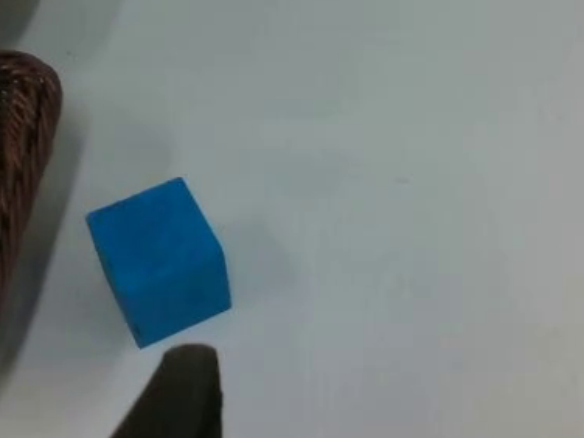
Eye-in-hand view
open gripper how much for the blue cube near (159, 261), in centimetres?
5.1 cm
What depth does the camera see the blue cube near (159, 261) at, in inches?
16.4 in
